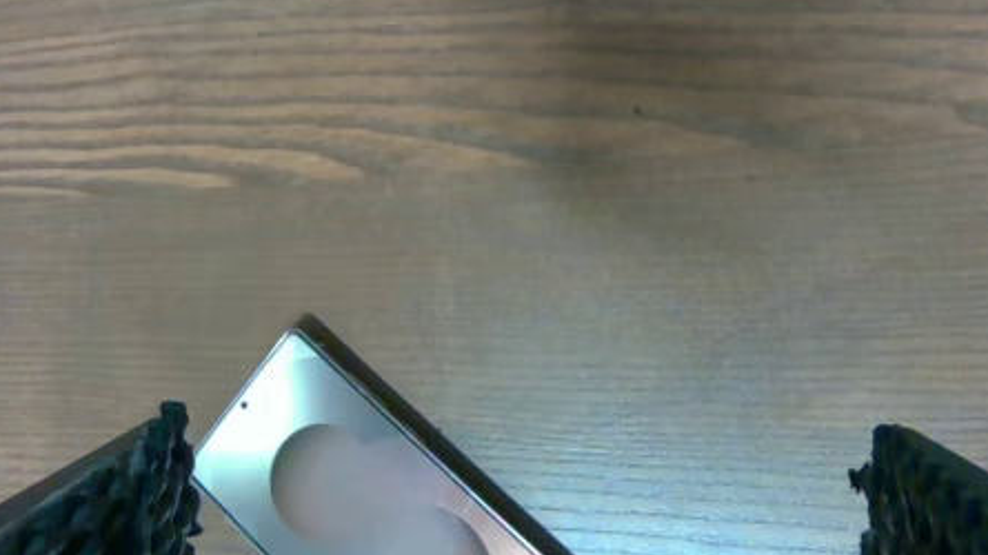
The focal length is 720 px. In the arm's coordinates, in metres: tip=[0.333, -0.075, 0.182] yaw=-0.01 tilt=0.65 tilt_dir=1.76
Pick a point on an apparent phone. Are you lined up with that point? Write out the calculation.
Apparent phone: at (367, 500)
Going straight down, the gripper lands at: (616, 386)
Error right in the picture ≈ -0.098 m
Error up in the picture ≈ -0.046 m
Picture right, in the arm's axes = (cos(yaw), sin(yaw)) = (cos(-0.01), sin(-0.01)) = (1.000, -0.010)
Picture up, in the arm's axes = (-sin(yaw), cos(yaw)) = (0.010, 1.000)
Move = error right · picture right + error up · picture up = -0.098 · (1.000, -0.010) + (-0.046) · (0.010, 1.000) = (-0.098, -0.045) m
New position = tip + move = (0.333, -0.075) + (-0.098, -0.045) = (0.235, -0.120) m
Length of the move = √((-0.098)² + (-0.045)²) = 0.108 m
Lined up (within 0.02 m)? 0.108 ≥ 0.02, so no
